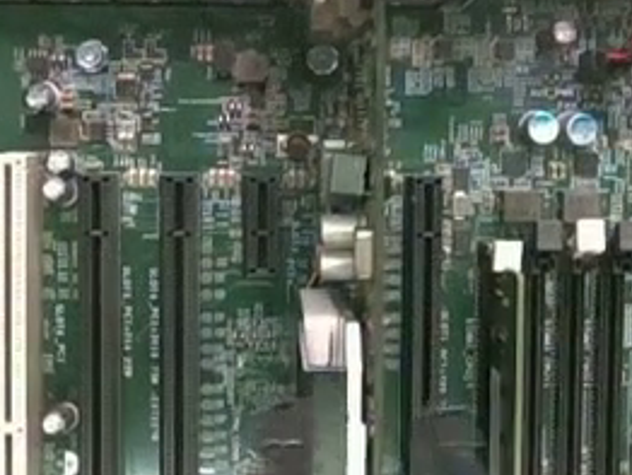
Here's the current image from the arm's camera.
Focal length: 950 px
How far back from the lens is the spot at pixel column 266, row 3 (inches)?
Approximately 9.4 inches.
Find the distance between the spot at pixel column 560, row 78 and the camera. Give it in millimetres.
Roughly 243 millimetres from the viewpoint.
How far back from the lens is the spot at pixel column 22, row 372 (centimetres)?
The camera is 23.3 centimetres from the spot at pixel column 22, row 372.
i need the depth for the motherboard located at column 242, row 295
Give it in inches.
Somewhere near 9.7 inches.
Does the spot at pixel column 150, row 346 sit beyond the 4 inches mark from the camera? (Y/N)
Y
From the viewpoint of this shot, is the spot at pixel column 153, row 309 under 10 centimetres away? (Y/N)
N
